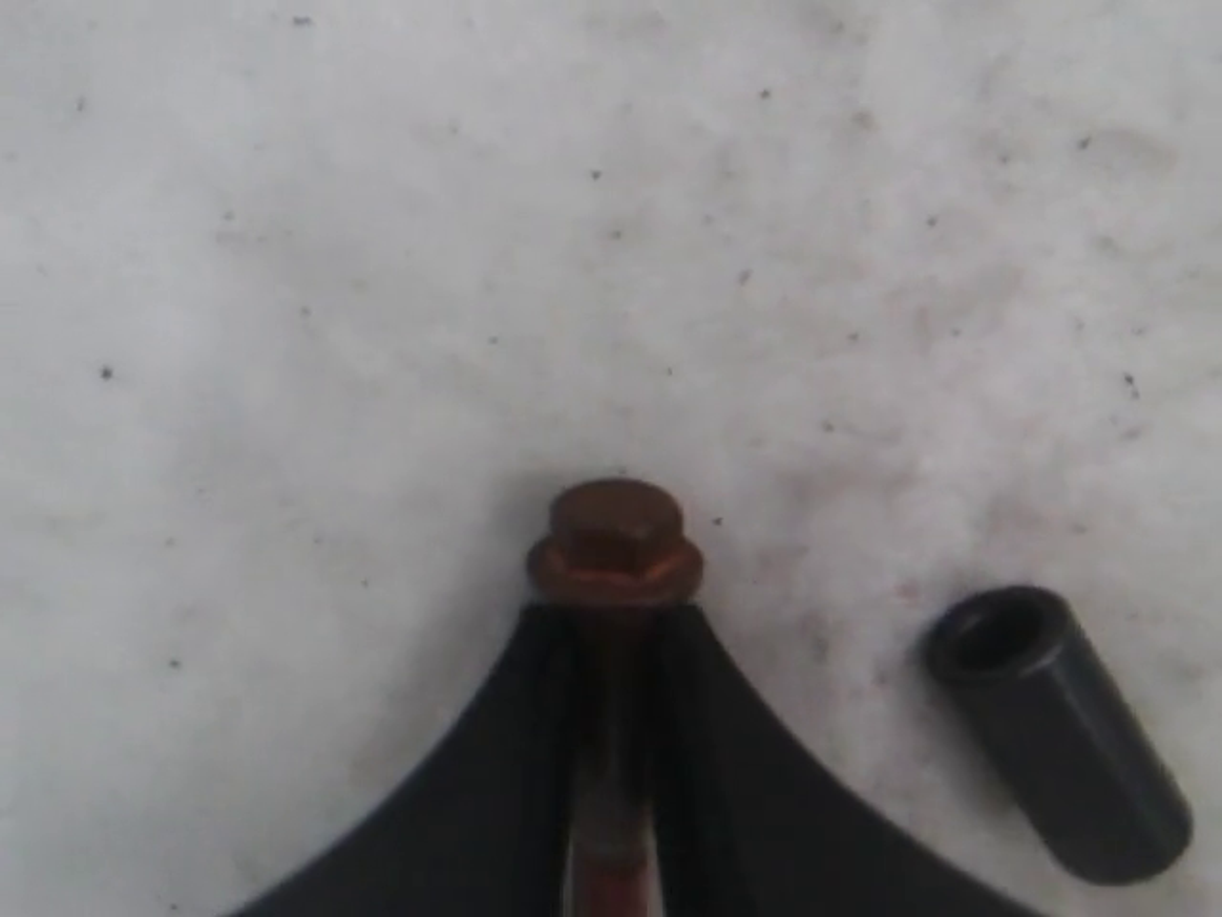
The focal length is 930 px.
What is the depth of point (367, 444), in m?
0.110
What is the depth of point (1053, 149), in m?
0.102
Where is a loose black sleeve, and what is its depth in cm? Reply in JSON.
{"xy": [1060, 726], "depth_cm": 10.3}
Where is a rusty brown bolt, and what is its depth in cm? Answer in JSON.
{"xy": [615, 545], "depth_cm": 10.2}
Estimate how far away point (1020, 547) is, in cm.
11.5
